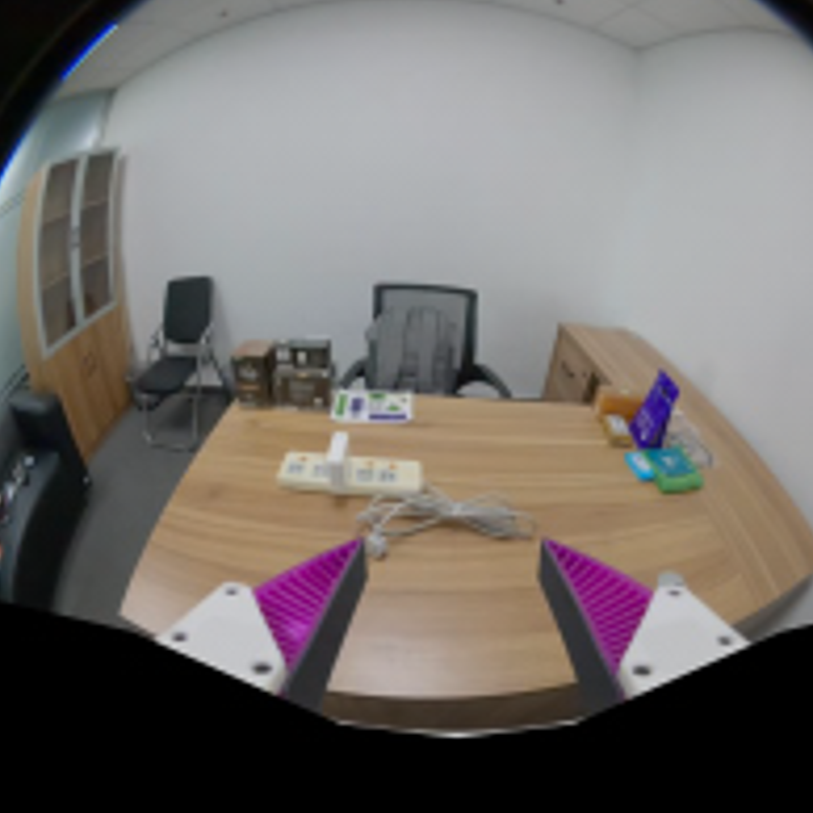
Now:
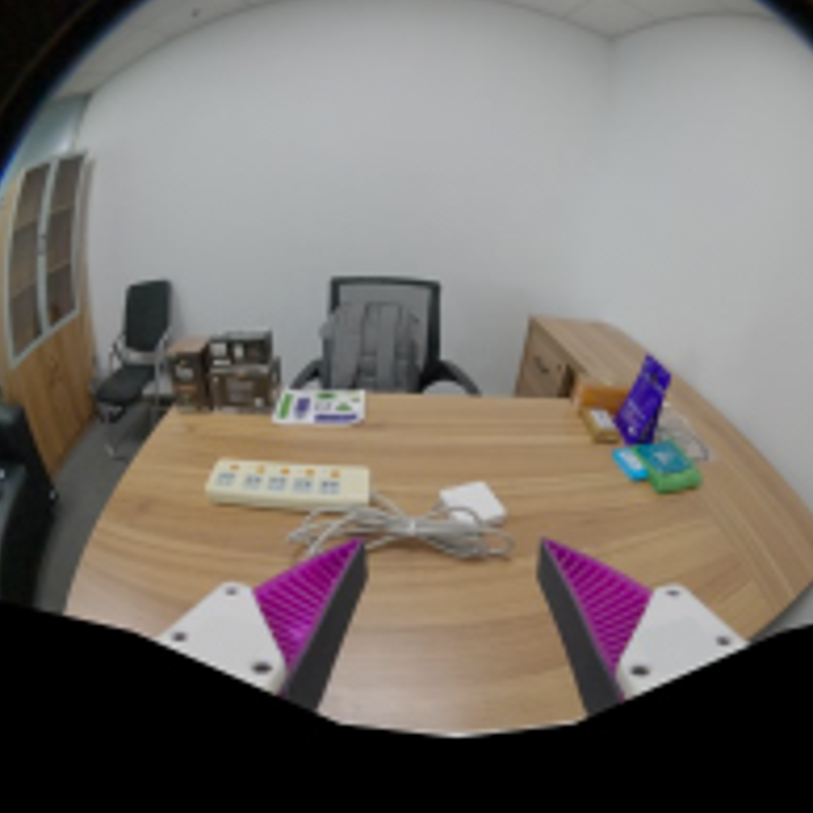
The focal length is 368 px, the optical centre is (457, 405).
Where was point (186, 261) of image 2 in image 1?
[228, 260]
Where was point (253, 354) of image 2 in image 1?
[315, 360]
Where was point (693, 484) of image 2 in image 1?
[695, 486]
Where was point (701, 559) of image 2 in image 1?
[695, 551]
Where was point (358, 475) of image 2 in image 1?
[412, 467]
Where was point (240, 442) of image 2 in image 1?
[304, 436]
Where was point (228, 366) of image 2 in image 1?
[291, 370]
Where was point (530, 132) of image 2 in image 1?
[561, 144]
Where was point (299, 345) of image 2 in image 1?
[343, 345]
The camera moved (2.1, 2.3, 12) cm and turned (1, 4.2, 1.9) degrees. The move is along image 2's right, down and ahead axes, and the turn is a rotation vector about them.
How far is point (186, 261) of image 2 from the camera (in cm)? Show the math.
Same point in image 1: (228, 260)
Lens distortion: too large to triangulate
Depth ~ 139.3 cm
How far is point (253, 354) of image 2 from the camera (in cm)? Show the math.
Same point in image 1: (315, 360)
Lens distortion: too large to triangulate
Depth ~ 63.0 cm
